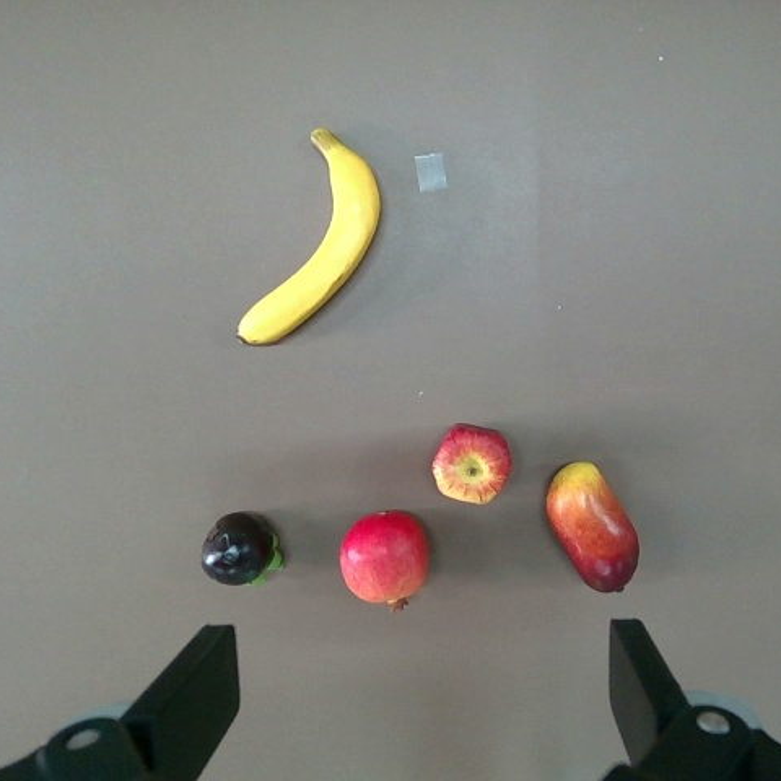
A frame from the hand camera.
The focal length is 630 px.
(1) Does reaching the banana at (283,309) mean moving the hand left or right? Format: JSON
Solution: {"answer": "left"}
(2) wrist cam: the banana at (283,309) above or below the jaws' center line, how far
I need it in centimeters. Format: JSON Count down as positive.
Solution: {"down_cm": -10.3}
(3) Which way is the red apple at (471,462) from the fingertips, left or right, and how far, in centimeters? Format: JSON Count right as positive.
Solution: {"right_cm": 1.3}
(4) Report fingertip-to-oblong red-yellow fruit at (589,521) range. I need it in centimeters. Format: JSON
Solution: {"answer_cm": 38.9}
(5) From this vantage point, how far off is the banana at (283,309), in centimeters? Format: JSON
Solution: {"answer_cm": 52.6}
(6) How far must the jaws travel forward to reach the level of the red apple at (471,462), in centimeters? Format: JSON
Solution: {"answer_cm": 35.5}
